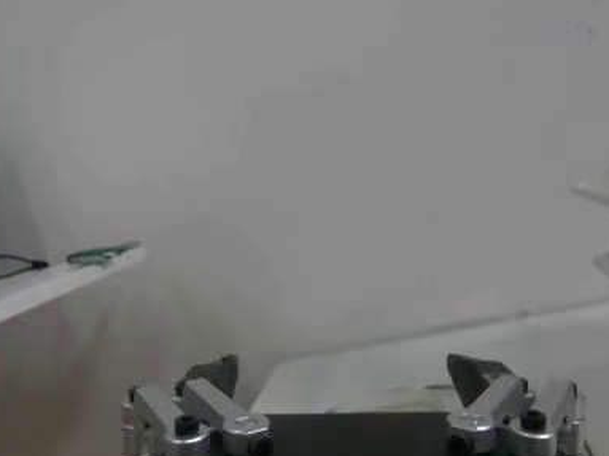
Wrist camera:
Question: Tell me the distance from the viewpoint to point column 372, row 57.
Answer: 65.4cm

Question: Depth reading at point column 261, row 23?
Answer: 67.9cm

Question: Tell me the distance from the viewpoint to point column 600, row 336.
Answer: 54.7cm

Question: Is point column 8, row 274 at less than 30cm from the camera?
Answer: No

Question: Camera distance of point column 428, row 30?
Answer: 63.4cm

